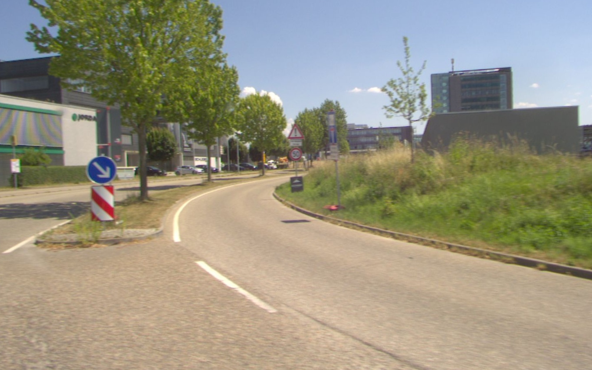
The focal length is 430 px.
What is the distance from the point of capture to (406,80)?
12977 millimetres

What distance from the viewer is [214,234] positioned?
1038cm

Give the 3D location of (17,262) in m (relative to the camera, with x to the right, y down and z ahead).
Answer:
(-4.59, 1.22, 7.52)

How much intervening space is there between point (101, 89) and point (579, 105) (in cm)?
1874

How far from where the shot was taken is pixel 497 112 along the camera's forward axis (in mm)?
16292

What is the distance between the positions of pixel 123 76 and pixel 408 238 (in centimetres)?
1282

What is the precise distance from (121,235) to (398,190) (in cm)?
724

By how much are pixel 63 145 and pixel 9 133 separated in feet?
16.9

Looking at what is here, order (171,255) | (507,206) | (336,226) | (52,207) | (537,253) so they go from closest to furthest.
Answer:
1. (537,253)
2. (171,255)
3. (507,206)
4. (336,226)
5. (52,207)

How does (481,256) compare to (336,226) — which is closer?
(481,256)

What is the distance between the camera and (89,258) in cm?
765

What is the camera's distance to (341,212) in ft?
40.9

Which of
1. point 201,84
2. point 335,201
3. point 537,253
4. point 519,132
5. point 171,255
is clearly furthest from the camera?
point 201,84

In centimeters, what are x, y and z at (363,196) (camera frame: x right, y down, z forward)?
(218, 35, 1364)

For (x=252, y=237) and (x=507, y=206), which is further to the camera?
(x=252, y=237)

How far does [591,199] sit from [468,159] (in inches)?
204

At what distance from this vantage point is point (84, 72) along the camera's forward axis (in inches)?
705

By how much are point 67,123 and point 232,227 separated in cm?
3577

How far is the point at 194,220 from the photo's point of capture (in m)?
13.3

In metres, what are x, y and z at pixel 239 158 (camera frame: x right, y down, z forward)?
(-7.19, -3.34, 56.05)

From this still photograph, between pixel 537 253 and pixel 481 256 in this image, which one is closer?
pixel 537 253

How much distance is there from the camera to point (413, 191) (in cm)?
1176

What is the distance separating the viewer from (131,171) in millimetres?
45105
